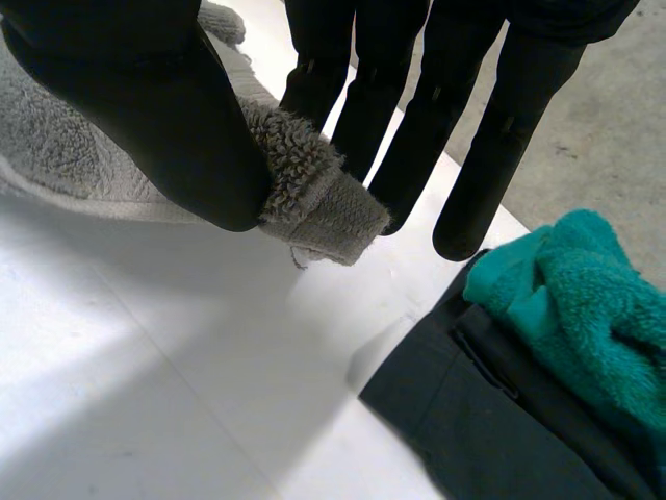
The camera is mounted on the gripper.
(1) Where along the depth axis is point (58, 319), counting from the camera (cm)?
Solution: ~15.9 centimeters
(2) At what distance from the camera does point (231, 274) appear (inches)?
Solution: ~8.7 inches
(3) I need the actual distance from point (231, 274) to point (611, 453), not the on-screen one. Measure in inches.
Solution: ~8.9 inches
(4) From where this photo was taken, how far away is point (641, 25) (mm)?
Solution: ~469 millimeters
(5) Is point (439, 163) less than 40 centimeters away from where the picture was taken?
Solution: no
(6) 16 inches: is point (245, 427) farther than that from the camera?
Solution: no
